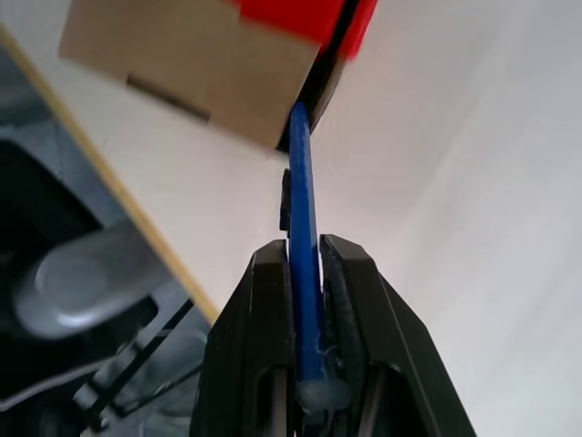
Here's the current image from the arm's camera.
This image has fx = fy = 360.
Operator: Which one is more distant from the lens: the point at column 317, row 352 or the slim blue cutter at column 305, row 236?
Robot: The slim blue cutter at column 305, row 236
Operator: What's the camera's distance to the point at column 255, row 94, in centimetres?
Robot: 11.1 cm
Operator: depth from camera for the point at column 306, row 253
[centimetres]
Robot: 8.1 cm
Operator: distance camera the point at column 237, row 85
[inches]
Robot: 4.3 in
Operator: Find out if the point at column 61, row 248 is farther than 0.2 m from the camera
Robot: Yes
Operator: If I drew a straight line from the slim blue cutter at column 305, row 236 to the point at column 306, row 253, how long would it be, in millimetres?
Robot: 5 mm
